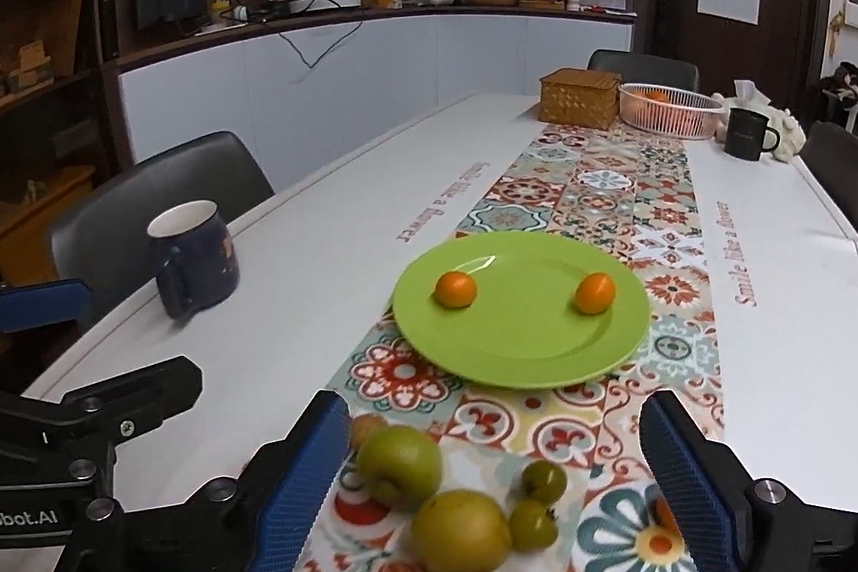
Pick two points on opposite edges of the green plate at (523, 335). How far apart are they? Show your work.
Real span ≈ 21.3 cm
Edge pixels: (393, 310), (649, 310)
Span in the image = 649 − 393 = 256 px
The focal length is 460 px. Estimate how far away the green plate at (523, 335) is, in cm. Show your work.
Depth = focal length × real span / span in the image = 460 × 21.3 / 256 = 38.3 cm
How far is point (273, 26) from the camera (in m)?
1.046
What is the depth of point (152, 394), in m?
0.108
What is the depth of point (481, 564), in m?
0.187
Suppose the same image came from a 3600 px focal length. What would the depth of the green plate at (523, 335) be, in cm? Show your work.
Depth = focal length × real span / span in the image = 3600 × 21.3 / 256 = 299.5 cm
